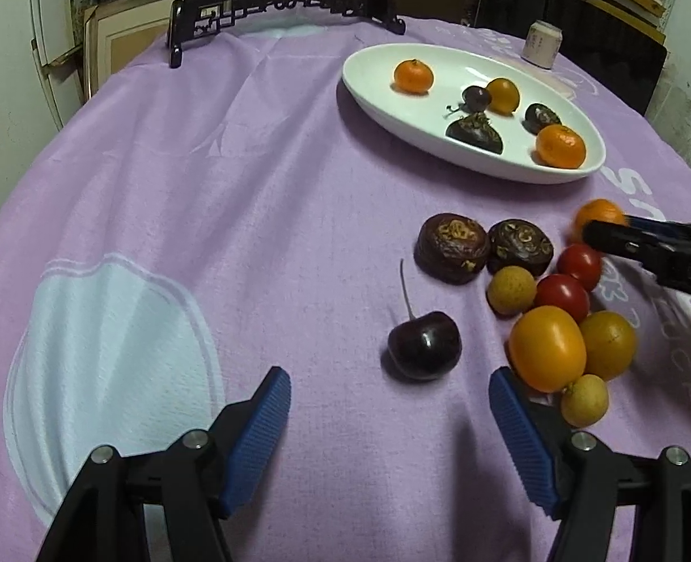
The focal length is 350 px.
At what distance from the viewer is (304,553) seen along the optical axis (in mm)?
96

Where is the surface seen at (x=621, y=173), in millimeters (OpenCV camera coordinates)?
(293, -118, 275)

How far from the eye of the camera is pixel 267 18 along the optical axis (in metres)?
0.443

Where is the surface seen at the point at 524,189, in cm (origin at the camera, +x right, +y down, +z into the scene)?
(13.4, -7.0, 23.3)

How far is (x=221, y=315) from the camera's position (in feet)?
0.492

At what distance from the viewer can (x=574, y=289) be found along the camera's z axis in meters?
0.148

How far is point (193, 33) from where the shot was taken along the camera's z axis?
40.0 centimetres

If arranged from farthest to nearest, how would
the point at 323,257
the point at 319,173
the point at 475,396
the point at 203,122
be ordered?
the point at 203,122, the point at 319,173, the point at 323,257, the point at 475,396

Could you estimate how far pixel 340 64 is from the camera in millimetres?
353

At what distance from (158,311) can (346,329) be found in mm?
91

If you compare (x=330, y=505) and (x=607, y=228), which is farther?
(x=607, y=228)

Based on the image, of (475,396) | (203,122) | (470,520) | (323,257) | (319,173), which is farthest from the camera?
(203,122)

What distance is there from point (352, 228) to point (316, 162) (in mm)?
62

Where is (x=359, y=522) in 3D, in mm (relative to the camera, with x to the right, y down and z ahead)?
(2, 88, 105)

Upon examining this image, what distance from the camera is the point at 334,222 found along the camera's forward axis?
19.3 cm

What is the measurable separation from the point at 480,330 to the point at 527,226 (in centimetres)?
7.1

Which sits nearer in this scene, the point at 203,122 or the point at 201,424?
the point at 201,424

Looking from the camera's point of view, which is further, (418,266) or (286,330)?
(418,266)

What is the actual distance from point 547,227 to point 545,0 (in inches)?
107.09

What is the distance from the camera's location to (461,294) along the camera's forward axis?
171 mm

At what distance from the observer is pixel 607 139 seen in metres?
0.317

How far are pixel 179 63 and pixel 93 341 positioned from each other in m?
0.406

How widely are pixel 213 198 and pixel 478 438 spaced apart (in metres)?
0.192
